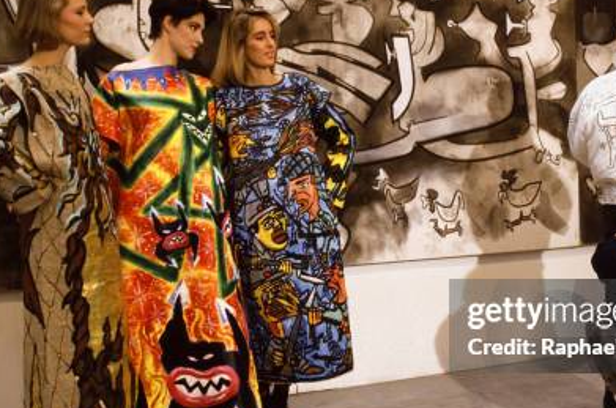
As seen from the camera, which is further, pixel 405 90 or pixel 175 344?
pixel 405 90

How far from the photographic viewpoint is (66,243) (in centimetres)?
283

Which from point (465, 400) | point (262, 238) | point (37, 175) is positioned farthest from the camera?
point (465, 400)

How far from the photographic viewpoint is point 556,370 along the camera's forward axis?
456 cm

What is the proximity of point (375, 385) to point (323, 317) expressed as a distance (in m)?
1.10

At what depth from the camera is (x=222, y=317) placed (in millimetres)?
3180

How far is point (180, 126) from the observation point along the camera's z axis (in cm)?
319

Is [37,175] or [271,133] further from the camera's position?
[271,133]

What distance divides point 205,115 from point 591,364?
2.48 metres

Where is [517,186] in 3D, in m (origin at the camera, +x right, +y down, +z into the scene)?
(1.06, -0.09, 4.71)

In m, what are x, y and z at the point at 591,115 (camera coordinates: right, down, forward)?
(1.09, -0.34, 3.57)

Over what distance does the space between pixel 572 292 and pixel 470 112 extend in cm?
113

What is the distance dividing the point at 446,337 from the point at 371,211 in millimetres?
772

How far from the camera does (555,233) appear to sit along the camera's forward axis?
4819 millimetres

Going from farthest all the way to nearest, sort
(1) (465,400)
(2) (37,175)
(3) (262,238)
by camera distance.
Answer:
(1) (465,400) > (3) (262,238) > (2) (37,175)

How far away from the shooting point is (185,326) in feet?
10.3

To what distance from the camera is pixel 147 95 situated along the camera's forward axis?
3.18 meters

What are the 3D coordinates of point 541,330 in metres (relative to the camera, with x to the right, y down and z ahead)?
(1.25, 0.68, 5.00)

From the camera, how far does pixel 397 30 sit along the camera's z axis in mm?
4427

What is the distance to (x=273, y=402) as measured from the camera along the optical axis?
3.69 meters

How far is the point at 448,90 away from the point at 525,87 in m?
0.45

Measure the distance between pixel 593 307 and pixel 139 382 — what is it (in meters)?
2.18

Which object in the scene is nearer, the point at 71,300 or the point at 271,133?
the point at 71,300
